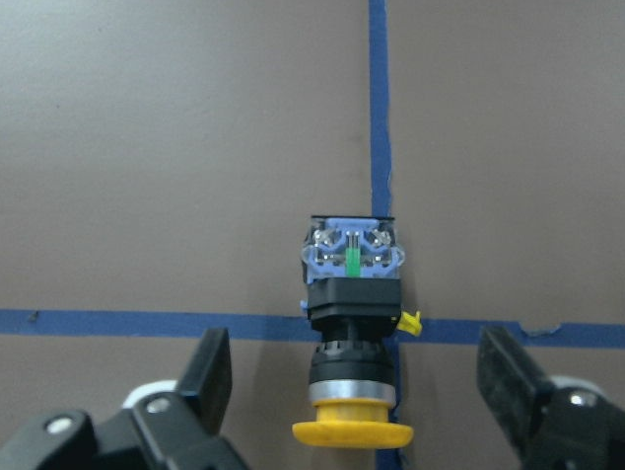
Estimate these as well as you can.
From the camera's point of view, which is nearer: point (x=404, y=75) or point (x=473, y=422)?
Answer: Point (x=473, y=422).
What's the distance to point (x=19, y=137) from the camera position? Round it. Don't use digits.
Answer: Twenty-two centimetres.
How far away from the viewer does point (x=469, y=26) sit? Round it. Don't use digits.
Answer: Twenty-five centimetres.
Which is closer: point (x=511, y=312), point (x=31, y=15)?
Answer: Point (x=511, y=312).
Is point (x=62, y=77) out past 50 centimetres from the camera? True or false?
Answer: False.
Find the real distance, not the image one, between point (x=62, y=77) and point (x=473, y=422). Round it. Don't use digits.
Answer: Twenty-four centimetres.
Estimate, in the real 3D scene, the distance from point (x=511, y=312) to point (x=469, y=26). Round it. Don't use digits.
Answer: Sixteen centimetres.
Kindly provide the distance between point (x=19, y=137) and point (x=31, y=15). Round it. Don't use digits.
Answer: Eight centimetres.
